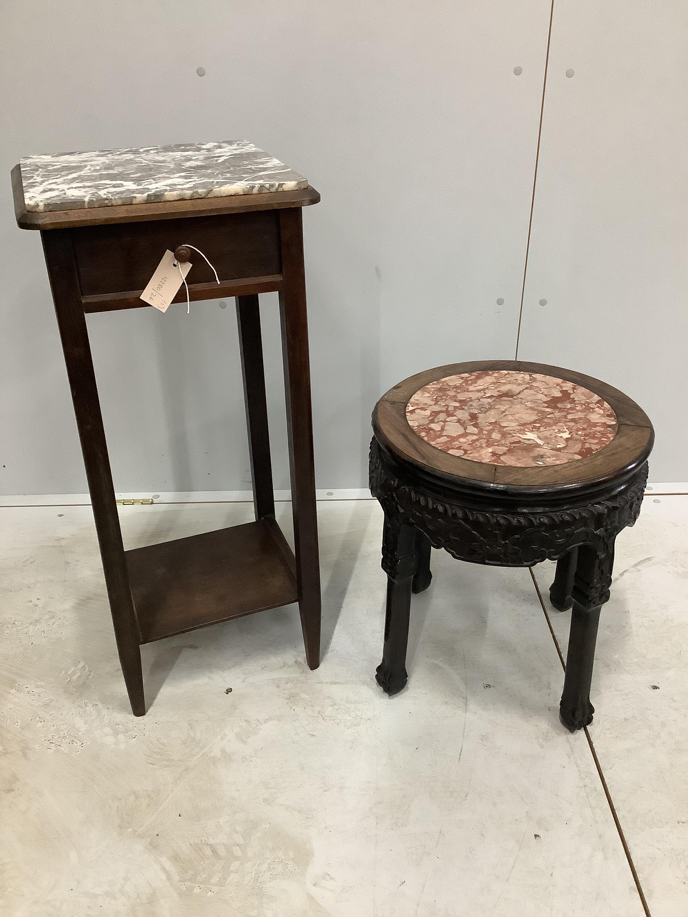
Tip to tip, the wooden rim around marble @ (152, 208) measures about 0.35 meters.
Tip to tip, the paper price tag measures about 0.06 meters.
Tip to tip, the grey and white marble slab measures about 0.34 meters.
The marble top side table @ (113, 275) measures 0.30 meters across.
